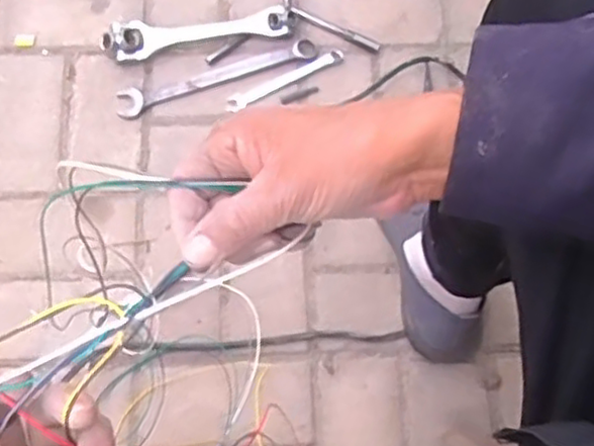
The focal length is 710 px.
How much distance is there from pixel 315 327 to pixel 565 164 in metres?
0.540

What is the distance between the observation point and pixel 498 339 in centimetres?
86.9

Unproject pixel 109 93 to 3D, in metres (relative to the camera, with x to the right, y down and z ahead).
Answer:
(-0.240, -0.166, 0.908)

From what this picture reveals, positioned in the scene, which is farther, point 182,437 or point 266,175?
point 182,437

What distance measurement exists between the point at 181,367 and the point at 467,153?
0.555 meters

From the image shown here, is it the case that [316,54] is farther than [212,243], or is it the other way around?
[316,54]

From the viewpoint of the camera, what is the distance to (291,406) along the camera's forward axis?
0.805 meters

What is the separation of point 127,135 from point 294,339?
0.332 metres

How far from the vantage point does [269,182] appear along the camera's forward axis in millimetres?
327

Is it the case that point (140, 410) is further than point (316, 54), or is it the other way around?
point (316, 54)

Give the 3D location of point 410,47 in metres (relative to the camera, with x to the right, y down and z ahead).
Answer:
(0.152, -0.235, 0.955)

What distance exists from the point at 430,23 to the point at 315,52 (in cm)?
16.7

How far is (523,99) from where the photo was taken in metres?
0.323

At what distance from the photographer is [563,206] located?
13.82 inches

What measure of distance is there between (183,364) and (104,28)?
0.452 meters

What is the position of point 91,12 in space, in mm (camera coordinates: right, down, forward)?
(-276, -282, 947)

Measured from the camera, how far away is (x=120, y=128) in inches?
35.40

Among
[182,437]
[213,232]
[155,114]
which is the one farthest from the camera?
[155,114]

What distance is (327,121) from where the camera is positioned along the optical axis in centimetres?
33.5

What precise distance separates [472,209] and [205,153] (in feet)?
0.453

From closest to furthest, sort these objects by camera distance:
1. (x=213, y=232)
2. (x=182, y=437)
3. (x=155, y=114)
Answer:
(x=213, y=232)
(x=182, y=437)
(x=155, y=114)

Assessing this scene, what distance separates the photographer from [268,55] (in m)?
0.922

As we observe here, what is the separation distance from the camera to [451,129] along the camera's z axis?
1.073 ft
